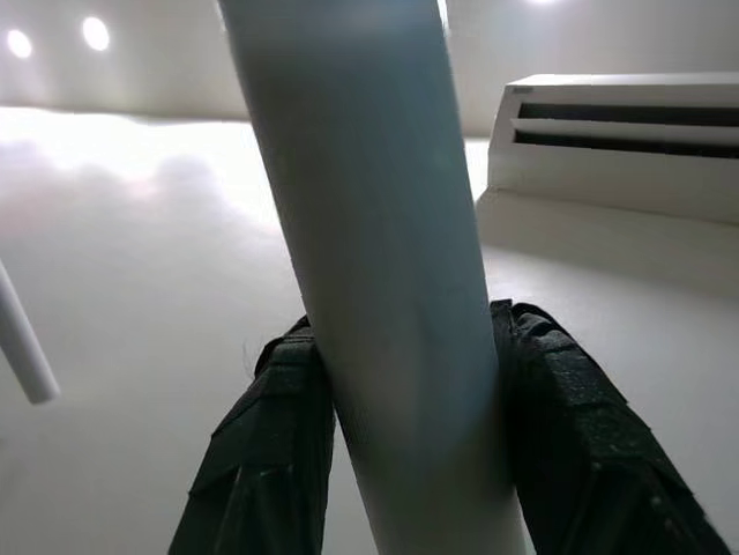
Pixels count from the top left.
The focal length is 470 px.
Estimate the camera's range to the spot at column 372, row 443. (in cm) 7.6cm from the camera.
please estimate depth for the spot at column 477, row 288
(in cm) 7.1cm or so.
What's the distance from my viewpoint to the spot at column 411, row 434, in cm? That's 7.3cm.
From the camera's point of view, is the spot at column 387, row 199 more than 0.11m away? No.
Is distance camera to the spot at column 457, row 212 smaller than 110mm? Yes.
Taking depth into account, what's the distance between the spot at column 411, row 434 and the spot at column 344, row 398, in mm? Estimated: 12mm.
